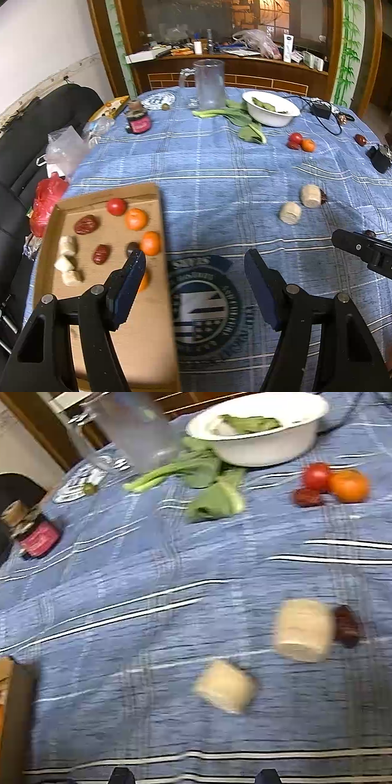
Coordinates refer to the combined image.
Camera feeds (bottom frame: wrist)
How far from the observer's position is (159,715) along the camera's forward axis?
23.2 cm

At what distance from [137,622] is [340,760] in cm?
19.9

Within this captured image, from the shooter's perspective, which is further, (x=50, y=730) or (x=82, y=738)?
(x=50, y=730)

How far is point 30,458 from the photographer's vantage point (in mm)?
1505

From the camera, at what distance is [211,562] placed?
0.311 meters

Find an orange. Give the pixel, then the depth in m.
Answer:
(348, 484), 0.278 m

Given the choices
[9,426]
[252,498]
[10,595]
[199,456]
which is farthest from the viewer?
[9,426]

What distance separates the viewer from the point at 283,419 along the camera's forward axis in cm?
38.7

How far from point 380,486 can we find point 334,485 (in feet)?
0.137

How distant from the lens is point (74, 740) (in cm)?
24.5

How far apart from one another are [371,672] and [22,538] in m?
0.470

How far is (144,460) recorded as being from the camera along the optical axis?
0.464m

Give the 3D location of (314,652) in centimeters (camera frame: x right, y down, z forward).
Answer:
(6.8, 3.5, 19.7)

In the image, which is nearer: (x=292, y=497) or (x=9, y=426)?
(x=292, y=497)

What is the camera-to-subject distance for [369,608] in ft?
0.678

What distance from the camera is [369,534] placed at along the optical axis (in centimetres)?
24.9

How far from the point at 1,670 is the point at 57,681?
6.5 centimetres

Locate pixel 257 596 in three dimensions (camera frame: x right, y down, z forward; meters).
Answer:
(0.041, 0.005, 0.242)
